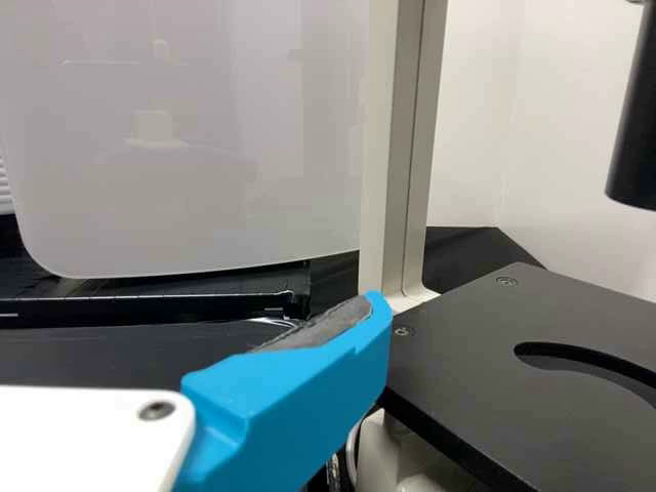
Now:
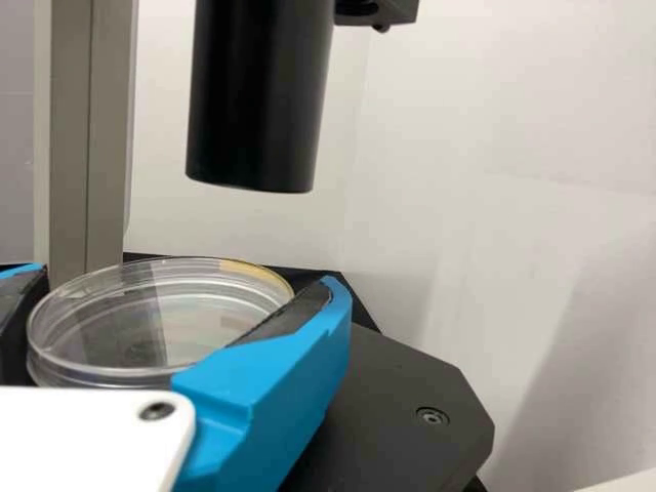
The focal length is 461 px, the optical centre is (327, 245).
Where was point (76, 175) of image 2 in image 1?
[399, 227]
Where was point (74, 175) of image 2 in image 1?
[398, 227]
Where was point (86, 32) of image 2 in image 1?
[412, 107]
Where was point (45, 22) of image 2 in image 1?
[387, 105]
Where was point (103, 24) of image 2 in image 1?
[423, 98]
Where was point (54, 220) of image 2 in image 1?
[385, 266]
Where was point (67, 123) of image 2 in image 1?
[396, 185]
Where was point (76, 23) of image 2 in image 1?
[406, 101]
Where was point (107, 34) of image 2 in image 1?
[425, 106]
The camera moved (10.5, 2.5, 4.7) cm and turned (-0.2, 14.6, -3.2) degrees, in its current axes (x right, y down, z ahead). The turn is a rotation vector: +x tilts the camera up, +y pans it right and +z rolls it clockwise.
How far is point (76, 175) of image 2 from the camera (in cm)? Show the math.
In image 1: (399, 227)
Lens distortion: small
With the camera's turn undone = (399, 227) rotated by (0.2, -14.6, 3.2) degrees = (282, 226)
Shift in x = 282 - 76 = 206 px
Pixels from centre = 282 - 327 = -45 px
Depth = (focal length * move right - pixels from centre * move ahead) / shift = (461 * 10.5 - (-45) * 4.7) / 206 = (4840.5 - (-211.5)) / 206 = 5052 / 206 = 24.5 cm
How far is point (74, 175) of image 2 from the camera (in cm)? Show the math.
In image 1: (398, 227)
Lens distortion: small
With the camera's turn undone = (398, 227) rotated by (0.2, -14.6, 3.2) degrees = (281, 226)
Shift in x = 281 - 74 = 207 px
Pixels from centre = 281 - 327 = -46 px
Depth = (focal length * move right - pixels from centre * move ahead) / shift = (461 * 10.5 - (-46) * 4.7) / 207 = (4840.5 - (-216.2)) / 207 = 5056.7 / 207 = 24.4 cm
